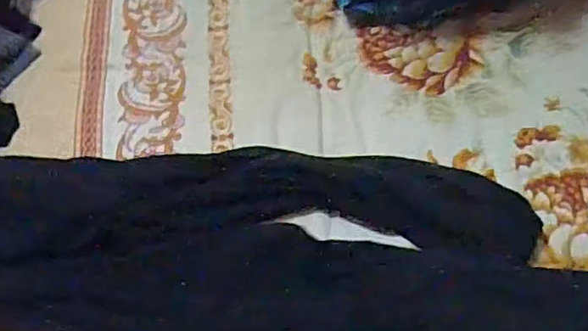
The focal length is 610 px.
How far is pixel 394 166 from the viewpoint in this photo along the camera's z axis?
2.075ft

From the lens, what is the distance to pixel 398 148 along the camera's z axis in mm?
646

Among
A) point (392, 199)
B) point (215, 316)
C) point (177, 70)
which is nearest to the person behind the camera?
point (215, 316)

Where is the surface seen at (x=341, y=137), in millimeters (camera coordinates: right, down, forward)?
(50, -30, 655)

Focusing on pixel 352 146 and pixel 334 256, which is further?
pixel 352 146

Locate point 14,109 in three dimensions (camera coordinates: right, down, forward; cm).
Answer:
(-31.2, -6.1, 67.7)

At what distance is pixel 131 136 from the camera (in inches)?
25.31

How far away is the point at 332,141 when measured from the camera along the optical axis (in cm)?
65.2

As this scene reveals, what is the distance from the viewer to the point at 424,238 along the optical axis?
1.906ft

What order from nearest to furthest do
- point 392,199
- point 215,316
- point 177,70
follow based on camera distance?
point 215,316
point 392,199
point 177,70

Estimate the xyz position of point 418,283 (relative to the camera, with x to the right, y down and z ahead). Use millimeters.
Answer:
(117, 112, 569)

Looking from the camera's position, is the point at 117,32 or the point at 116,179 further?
the point at 117,32

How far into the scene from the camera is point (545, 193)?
0.609 metres

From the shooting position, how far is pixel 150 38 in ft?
2.329

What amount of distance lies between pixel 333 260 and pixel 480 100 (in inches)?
9.78

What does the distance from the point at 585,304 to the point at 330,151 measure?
0.278 metres

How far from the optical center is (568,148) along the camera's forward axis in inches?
24.54

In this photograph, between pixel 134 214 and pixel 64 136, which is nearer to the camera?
pixel 134 214

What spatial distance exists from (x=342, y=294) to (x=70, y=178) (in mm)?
280

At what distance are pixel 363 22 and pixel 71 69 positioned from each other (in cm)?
34.3

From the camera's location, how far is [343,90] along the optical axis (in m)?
0.689

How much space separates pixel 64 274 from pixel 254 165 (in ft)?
0.673

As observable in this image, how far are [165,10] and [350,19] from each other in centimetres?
21.8
